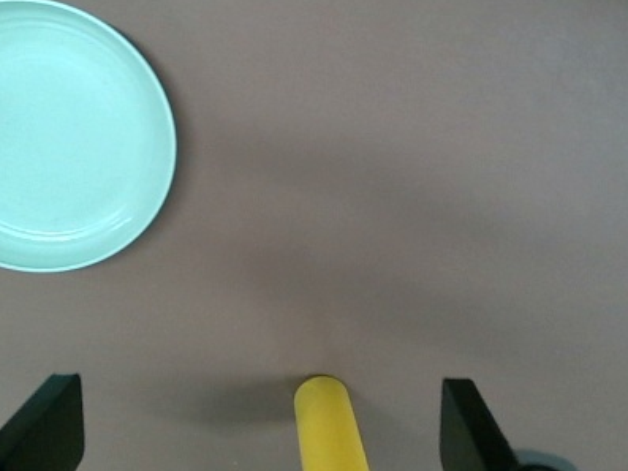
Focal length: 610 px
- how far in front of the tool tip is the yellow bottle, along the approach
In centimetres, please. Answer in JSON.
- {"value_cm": 24.9}
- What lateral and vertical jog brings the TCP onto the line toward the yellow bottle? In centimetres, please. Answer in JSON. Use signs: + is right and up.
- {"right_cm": 3.3, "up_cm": -17.6}
